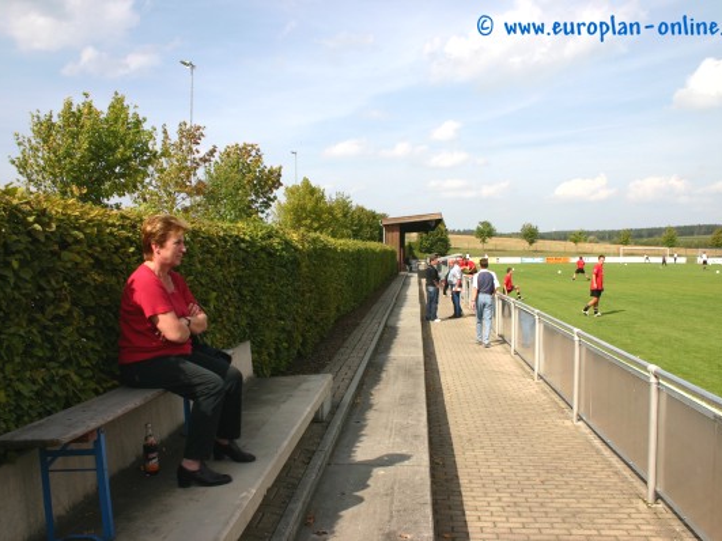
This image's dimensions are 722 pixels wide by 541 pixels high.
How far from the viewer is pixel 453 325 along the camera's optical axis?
18143mm

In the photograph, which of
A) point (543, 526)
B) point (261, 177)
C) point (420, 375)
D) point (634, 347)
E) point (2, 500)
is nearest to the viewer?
point (2, 500)

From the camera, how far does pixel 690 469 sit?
14.3 ft

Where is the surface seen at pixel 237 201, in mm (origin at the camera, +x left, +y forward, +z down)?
(8222, 38882, -4564)

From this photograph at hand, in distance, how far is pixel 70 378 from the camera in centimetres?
342

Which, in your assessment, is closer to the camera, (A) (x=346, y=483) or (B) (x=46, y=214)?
(B) (x=46, y=214)

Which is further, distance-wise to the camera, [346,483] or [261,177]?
[261,177]

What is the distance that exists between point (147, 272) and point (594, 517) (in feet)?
13.2

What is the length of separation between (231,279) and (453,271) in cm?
1474

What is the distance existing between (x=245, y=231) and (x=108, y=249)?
3557 mm

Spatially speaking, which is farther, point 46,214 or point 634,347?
point 634,347

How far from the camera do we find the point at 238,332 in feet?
22.3

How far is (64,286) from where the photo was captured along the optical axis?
336 centimetres

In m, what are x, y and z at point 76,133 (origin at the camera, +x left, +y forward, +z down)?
(13.13, 27.19, -6.32)

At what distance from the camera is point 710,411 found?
13.2 feet

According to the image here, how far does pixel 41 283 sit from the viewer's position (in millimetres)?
3135

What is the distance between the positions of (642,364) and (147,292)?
4364mm

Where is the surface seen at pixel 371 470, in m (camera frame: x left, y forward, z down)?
(-0.10, 5.06, 1.75)

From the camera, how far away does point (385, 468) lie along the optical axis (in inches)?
201

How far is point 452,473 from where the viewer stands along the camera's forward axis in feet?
19.4

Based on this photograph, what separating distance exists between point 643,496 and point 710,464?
1.35 meters

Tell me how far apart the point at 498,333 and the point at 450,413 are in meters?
7.20

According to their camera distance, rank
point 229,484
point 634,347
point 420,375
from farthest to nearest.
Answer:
point 634,347, point 420,375, point 229,484
